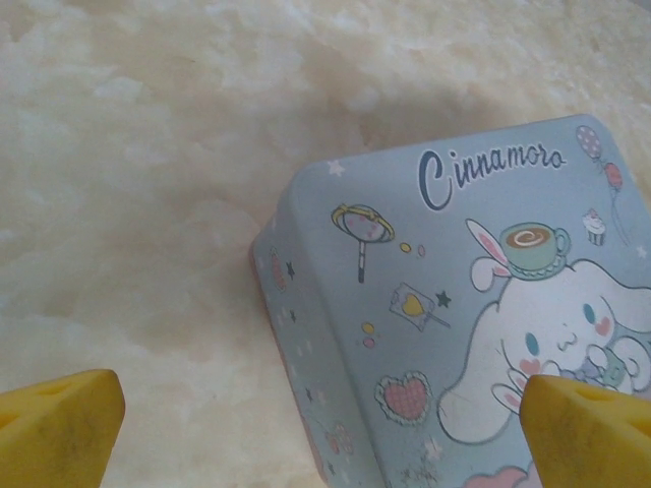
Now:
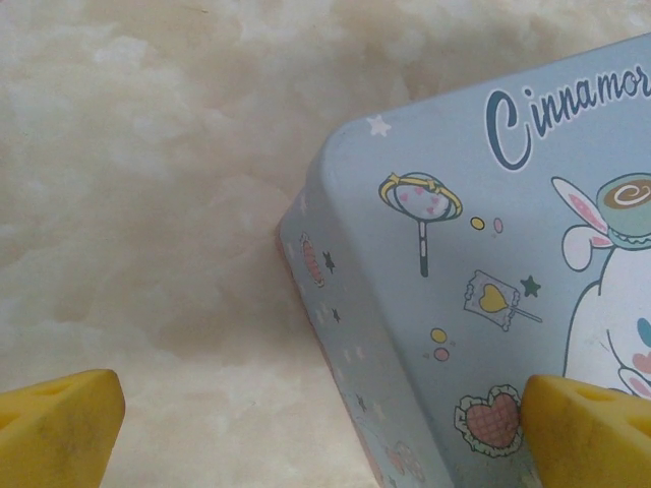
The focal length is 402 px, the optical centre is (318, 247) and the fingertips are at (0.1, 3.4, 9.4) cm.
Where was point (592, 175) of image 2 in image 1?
[498, 220]
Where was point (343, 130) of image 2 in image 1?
[307, 169]
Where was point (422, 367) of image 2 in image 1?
[354, 351]
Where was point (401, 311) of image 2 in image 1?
[339, 308]
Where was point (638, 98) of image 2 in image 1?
[538, 166]
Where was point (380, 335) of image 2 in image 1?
[322, 327]
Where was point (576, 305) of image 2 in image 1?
[478, 317]
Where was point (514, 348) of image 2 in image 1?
[426, 344]
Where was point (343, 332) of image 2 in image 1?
[297, 331]
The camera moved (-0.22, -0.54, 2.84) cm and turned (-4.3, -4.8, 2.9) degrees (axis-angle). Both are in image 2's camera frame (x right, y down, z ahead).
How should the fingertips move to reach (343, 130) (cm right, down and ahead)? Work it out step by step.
In image 1: (307, 169)
Lens distortion: small
Without the rotation = (307, 169) rotated by (4.3, 4.8, -2.9) degrees = (336, 137)
Disparity in x = 336 - 343 = -7 px, too small to triangulate
Estimated depth ~ 9.9 cm
Right of the camera = (x - centre x) * depth / focal length = (343 - 318) * 9.9 / 402 = 0.6 cm
Down from the camera = (y - centre y) * depth / focal length = (130 - 247) * 9.9 / 402 = -2.9 cm
Offset = (right, down, depth) - fingertips = (0.6, -2.9, 9.9) - (0.1, 3.4, 9.4) = (0.5, -6.3, 0.5) cm
Between the fingers? no
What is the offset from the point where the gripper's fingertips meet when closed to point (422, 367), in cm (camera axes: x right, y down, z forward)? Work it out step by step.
In image 1: (354, 351)
Lens distortion: small
Without the rotation = (354, 351) rotated by (4.3, 4.8, -2.9) degrees = (392, 318)
Disparity in y = 318 - 367 = -49 px
Pixels from centre = 318 - 247 = 71 px
Depth = (focal length * move down - pixels from centre * move ahead) / disparity = (402 * (-0.54) - 71 * 2.84) / (-49) = (-217.08 - 201.64) / (-49) = -418.72 / (-49) = 8.5 cm
Right of the camera = (x - centre x) * depth / focal length = (422 - 318) * 8.5 / 402 = 2.2 cm
Down from the camera = (y - centre y) * depth / focal length = (367 - 247) * 8.5 / 402 = 2.5 cm
Offset = (right, down, depth) - fingertips = (2.2, 2.5, 8.5) - (0.1, 3.4, 9.4) = (2.1, -0.9, -0.9) cm
Between the fingers? maybe
